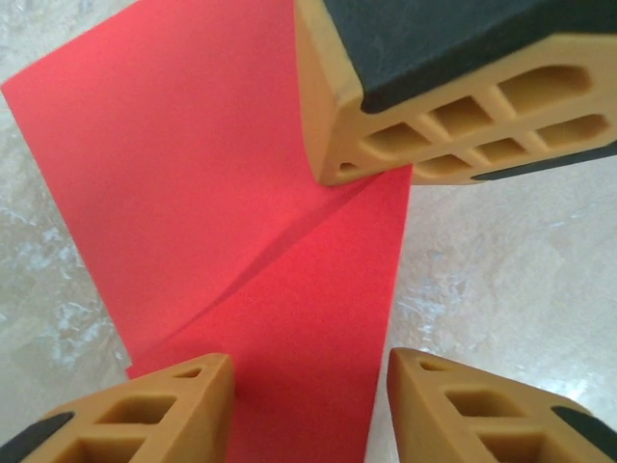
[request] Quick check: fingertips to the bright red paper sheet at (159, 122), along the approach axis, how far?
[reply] 82 mm in the pointing direction.
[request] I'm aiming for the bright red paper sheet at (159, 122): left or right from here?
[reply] Left, judging by the image.
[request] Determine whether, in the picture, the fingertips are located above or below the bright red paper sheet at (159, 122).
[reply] The fingertips appear below the bright red paper sheet at (159, 122) in the picture.
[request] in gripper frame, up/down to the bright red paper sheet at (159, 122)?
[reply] Just 45 mm up.
